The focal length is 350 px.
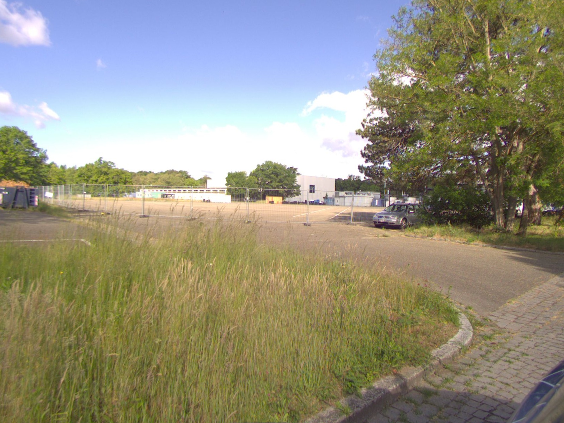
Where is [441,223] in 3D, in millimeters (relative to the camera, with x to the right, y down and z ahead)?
(8125, 579, 18205)

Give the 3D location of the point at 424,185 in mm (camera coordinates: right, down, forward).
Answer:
(11433, -1999, 28469)

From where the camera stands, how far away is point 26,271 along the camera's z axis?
4.27 metres

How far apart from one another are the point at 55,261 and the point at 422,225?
1639 cm

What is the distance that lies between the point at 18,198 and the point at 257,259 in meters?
26.8

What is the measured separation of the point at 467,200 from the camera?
16.5m

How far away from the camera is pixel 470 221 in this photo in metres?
17.3

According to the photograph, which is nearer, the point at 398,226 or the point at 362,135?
the point at 398,226

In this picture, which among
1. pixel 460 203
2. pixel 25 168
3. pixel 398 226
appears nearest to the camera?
pixel 460 203

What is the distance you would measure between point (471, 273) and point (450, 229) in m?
8.32

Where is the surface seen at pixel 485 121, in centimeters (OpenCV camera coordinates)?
(755, -324, 1328)

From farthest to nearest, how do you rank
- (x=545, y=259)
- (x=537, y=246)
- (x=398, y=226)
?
(x=398, y=226), (x=537, y=246), (x=545, y=259)

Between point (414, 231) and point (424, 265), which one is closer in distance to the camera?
point (424, 265)

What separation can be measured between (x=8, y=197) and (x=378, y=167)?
26492 mm

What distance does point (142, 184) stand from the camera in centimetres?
2163

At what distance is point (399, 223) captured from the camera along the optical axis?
19289mm

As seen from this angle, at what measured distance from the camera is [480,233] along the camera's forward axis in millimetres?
15341

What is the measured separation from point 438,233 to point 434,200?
103 inches

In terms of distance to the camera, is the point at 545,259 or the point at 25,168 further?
the point at 25,168

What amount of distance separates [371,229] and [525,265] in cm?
986

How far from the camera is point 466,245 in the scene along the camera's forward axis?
42.4 feet

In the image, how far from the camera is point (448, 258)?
960 cm

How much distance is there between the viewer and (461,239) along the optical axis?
1440 centimetres
